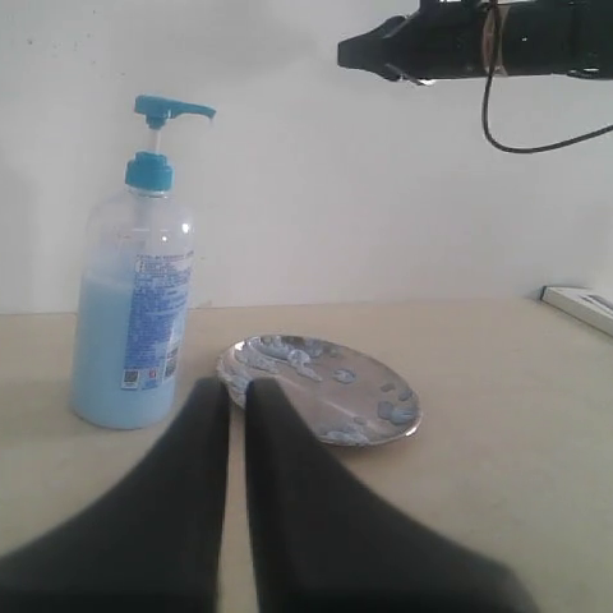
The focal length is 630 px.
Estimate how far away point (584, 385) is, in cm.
80.4
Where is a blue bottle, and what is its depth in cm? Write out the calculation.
Pixel: (133, 325)
Opposite edges: (115, 428), (160, 97)
Size in pixels = √((160 − 115)² + (428 − 97)²) = 334 px
Real size ≈ 27.2 cm
Distance = focal length × real size / size in pixels = 630 × 27.2 / 334 = 51.3 cm
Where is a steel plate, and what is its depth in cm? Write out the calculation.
Pixel: (323, 391)
Opposite edges: (227, 349), (417, 428)
Size in pixels = √((417 − 227)² + (428 − 349)²) = 206 px
Real size ≈ 20.5 cm
Distance = focal length × real size / size in pixels = 630 × 20.5 / 206 = 62.7 cm
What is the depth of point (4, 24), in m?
0.58
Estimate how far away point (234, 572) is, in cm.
39.9
